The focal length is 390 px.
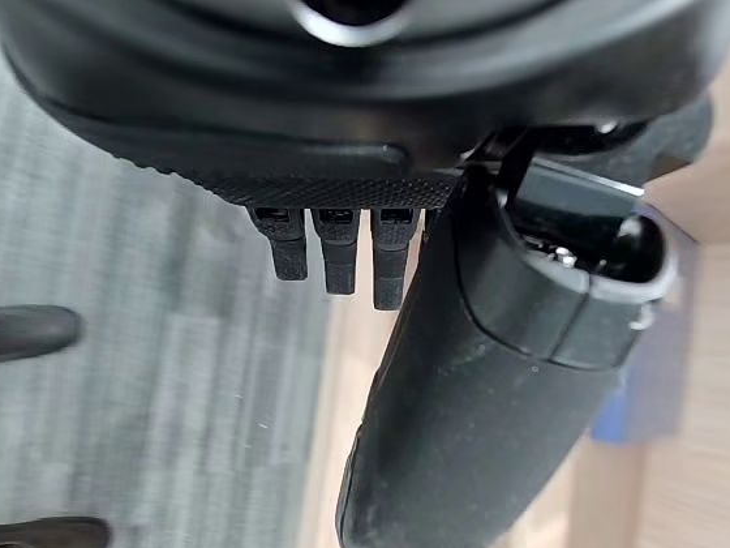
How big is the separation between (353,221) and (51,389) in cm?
57.1

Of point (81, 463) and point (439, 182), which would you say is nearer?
point (439, 182)

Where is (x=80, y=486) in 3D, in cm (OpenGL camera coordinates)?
(-37.7, -28.1, -53.0)

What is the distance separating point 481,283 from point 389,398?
0.119 ft

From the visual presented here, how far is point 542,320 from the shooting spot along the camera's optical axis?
2.39 inches

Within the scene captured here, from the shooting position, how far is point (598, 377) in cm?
6.6

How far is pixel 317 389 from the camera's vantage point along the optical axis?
2.318ft

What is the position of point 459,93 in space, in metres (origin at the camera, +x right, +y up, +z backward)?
(0.012, 0.022, -0.049)

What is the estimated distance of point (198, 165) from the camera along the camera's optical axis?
64 millimetres

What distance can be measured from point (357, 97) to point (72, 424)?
0.649m

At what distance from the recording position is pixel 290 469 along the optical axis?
26.88 inches

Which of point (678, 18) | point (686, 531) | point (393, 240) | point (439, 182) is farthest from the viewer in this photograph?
point (686, 531)

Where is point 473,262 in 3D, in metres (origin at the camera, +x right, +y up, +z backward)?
(0.018, 0.002, -0.063)

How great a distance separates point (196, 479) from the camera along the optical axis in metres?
0.605

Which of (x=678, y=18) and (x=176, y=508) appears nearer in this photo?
(x=678, y=18)

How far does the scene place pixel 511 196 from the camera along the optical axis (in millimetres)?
62

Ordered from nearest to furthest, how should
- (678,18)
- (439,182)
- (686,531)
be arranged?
(678,18), (439,182), (686,531)

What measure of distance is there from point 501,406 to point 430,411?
0.044 feet

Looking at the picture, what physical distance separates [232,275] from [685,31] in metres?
0.634

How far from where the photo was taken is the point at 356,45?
0.154 ft

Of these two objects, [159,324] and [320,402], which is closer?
[159,324]

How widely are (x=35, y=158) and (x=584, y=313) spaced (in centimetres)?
64.4

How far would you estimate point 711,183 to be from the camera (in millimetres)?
349
